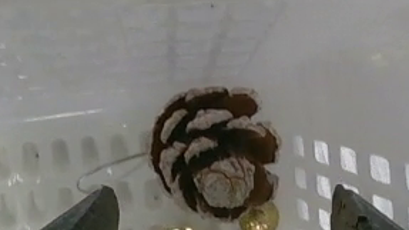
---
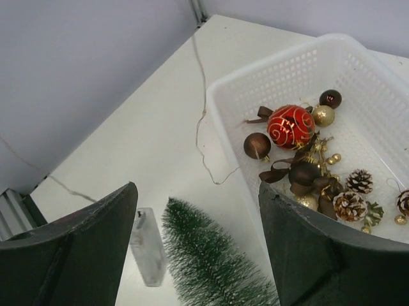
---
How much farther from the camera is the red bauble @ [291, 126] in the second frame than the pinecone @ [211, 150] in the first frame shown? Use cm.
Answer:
23.8
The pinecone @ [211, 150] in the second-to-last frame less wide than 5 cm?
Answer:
yes
